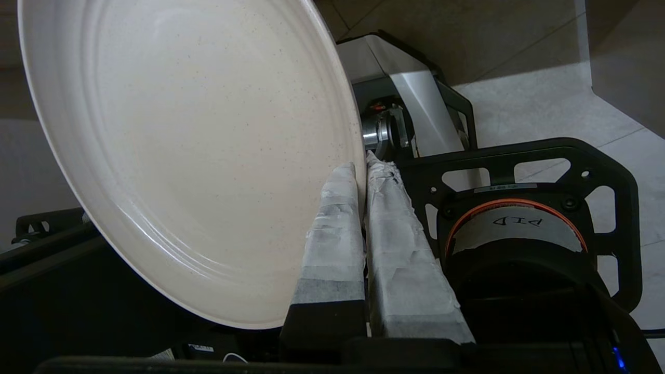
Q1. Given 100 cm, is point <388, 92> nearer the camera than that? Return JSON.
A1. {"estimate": true}

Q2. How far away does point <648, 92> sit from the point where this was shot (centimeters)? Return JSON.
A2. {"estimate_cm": 49.7}

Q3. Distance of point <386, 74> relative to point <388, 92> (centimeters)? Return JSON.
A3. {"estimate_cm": 4.4}

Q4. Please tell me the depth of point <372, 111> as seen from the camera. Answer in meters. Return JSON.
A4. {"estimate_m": 0.795}

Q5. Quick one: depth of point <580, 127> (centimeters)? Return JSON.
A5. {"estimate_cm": 83.4}

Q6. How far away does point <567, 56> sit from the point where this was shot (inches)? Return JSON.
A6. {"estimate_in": 30.6}

